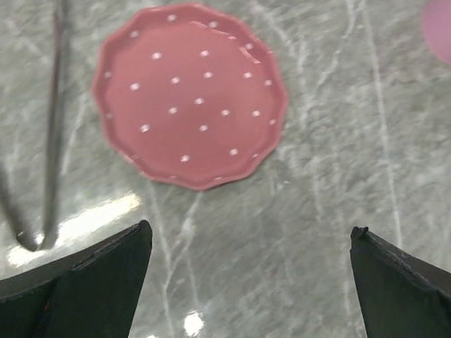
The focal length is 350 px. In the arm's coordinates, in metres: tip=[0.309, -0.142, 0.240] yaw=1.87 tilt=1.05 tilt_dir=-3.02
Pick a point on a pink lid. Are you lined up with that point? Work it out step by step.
Pink lid: at (189, 89)
Where the gripper would land, going straight down: (197, 237)
Gap right in the image ≈ -0.017 m
Gap up in the image ≈ 0.156 m
Image right, in the arm's axes = (cos(yaw), sin(yaw)) = (cos(1.87), sin(1.87)) = (-0.295, 0.956)
Image up, in the arm's axes = (-sin(yaw), cos(yaw)) = (-0.956, -0.295)
Move = gap right · image right + gap up · image up = -0.017 · (-0.295, 0.956) + 0.156 · (-0.956, -0.295) = (-0.144, -0.062) m
Target = tip + move = (0.309, -0.142) + (-0.144, -0.062) = (0.165, -0.204) m
Distance to move = √((-0.144)² + (-0.062)²) = 0.157 m
Lined up (within 0.02 m)? 0.157 ≥ 0.02, so no
